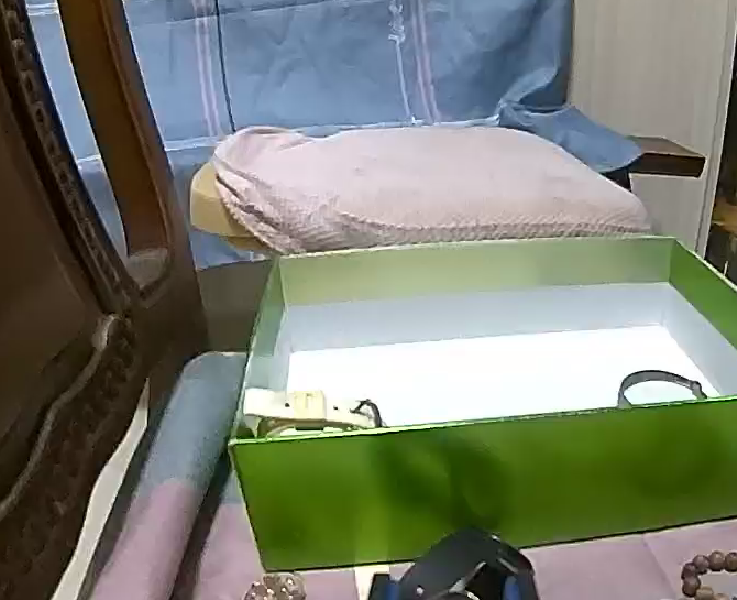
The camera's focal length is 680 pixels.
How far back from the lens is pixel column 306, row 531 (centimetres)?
Maybe 27.1 centimetres.
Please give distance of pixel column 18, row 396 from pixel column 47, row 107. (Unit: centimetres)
Somewhere around 12.8 centimetres.
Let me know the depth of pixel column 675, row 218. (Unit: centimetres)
It's roughly 126.3 centimetres from the lens.
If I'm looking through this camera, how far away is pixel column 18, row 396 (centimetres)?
21.5 centimetres or so.
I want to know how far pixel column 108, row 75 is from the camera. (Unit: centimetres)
About 34.8 centimetres from the camera.
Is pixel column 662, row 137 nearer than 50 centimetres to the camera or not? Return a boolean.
False
